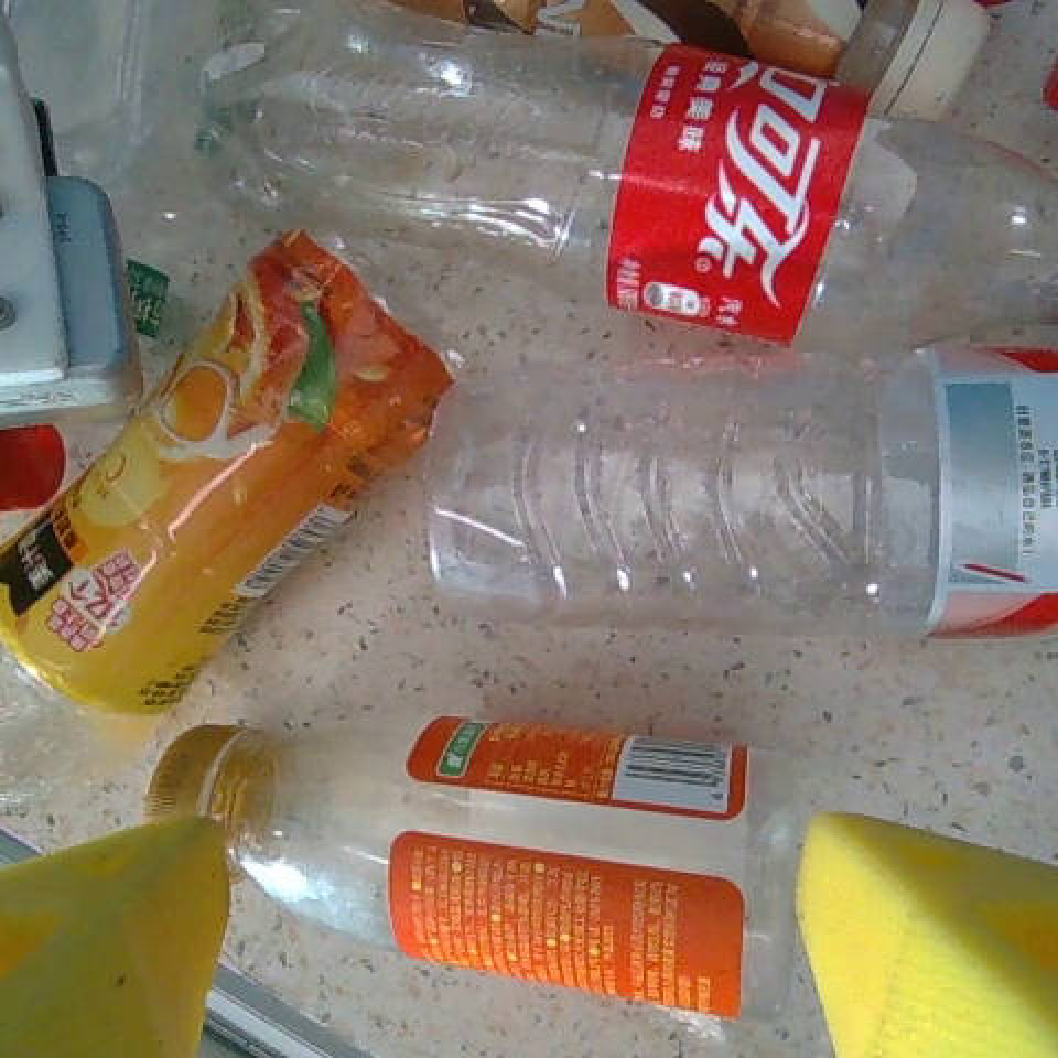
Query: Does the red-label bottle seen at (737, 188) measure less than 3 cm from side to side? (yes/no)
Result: No
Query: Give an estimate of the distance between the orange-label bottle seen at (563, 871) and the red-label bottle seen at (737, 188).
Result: roughly 14.7 cm
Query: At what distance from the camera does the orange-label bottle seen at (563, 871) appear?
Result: That's 17.8 cm.
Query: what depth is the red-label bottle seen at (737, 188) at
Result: Approximately 17.9 cm.
